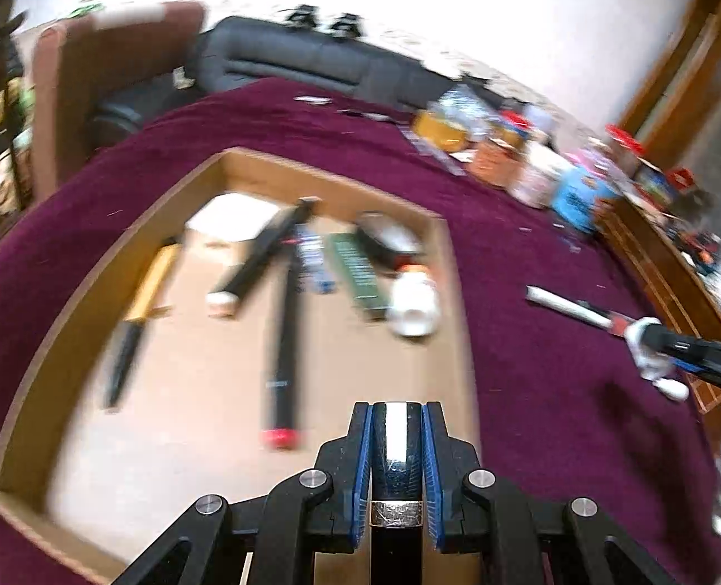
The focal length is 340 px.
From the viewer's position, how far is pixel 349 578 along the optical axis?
109 millimetres

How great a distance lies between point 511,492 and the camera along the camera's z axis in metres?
0.06

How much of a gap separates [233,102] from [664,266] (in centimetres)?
133.8

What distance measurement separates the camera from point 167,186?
254 millimetres

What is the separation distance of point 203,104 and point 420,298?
16.78 inches

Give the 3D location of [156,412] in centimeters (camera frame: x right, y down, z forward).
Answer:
(-10.0, 5.4, 13.4)

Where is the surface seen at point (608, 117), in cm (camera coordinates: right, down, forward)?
(136.9, -106.6, 137.5)

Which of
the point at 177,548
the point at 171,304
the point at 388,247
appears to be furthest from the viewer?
the point at 388,247

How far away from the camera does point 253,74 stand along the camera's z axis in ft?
3.96

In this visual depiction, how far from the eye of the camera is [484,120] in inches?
49.02

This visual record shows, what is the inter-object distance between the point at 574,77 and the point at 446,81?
762 millimetres

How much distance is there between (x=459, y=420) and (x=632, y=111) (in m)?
1.88

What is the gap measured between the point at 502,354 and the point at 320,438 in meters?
0.16

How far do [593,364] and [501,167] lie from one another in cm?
35.4

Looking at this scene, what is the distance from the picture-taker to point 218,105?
1.345 ft

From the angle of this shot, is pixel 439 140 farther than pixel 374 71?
No

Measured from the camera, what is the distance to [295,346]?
0.18m

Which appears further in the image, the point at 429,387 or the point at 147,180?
the point at 147,180

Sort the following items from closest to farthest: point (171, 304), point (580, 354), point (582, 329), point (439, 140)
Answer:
1. point (171, 304)
2. point (580, 354)
3. point (582, 329)
4. point (439, 140)

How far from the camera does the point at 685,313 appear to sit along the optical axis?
2.360 ft

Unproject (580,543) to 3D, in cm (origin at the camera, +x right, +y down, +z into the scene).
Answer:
(4.2, 4.8, 4.2)

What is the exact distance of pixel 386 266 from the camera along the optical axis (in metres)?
0.25

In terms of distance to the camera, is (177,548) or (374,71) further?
(374,71)
